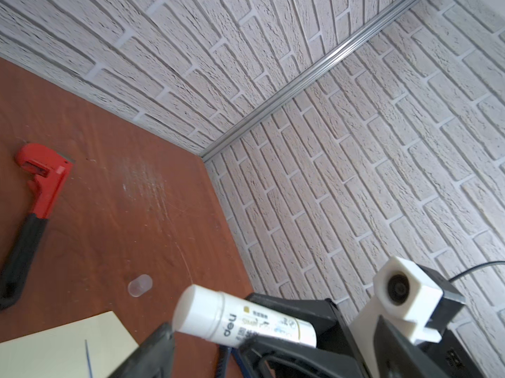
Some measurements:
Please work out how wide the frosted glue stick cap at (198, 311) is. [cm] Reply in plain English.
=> The span of the frosted glue stick cap at (198, 311) from edge to edge is 2.5 cm.
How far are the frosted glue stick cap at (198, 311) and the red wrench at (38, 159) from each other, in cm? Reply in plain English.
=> Between the frosted glue stick cap at (198, 311) and the red wrench at (38, 159), the distance is 37.8 cm.
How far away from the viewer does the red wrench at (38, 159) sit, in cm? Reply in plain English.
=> The red wrench at (38, 159) sits 33.6 cm from the camera.
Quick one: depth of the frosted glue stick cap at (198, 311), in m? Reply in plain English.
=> Seen from the camera, the frosted glue stick cap at (198, 311) lies at a depth of 0.126 m.
